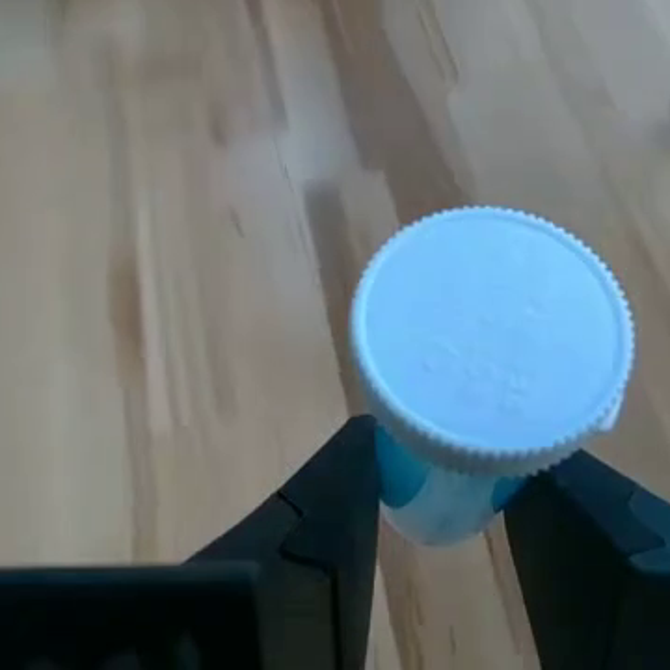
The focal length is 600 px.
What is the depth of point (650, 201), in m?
0.30
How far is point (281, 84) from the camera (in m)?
0.34
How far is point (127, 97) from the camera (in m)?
0.34
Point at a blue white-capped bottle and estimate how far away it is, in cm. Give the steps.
Location: (492, 328)
Edges: (365, 393), (632, 341)
Span in the image = √((632 - 365)² + (393 - 341)²) = 272 px
Actual span ≈ 2.5 cm
Distance = focal length × actual span / span in the image = 600 × 2.5 / 272 = 5.5 cm
